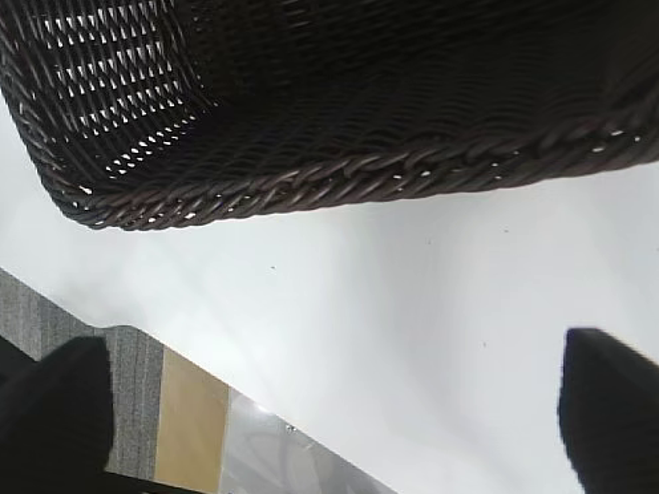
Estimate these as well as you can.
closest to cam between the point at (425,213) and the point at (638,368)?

the point at (638,368)

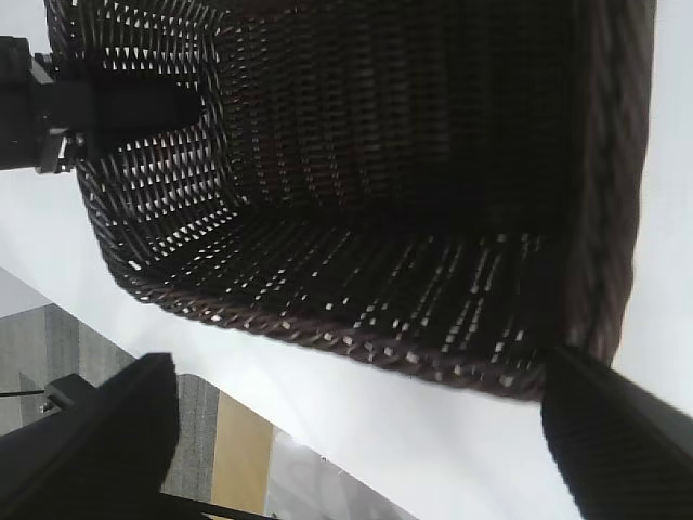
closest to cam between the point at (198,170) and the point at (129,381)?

the point at (129,381)

